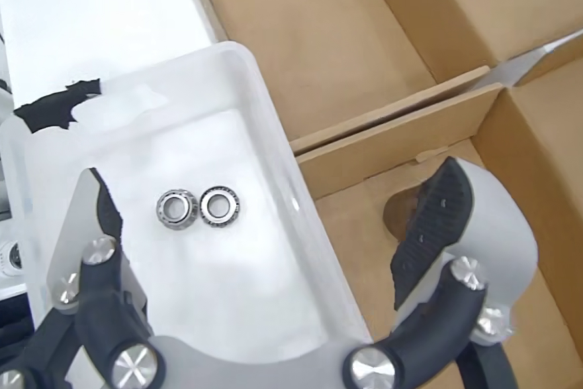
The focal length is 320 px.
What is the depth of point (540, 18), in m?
0.269
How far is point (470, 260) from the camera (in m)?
0.077
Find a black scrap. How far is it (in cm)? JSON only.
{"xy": [56, 105], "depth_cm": 23.1}
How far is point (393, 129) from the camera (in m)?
0.254
